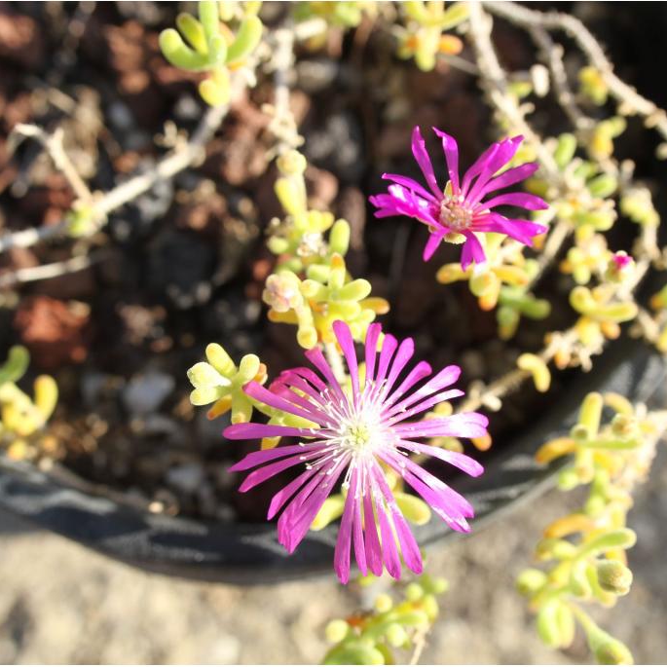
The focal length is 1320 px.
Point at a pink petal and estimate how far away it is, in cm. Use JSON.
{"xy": [346, 538], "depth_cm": 15.6}
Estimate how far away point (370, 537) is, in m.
0.16
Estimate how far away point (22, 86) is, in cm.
24.8
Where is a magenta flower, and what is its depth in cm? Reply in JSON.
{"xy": [361, 450], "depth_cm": 16.6}
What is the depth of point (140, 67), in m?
0.24
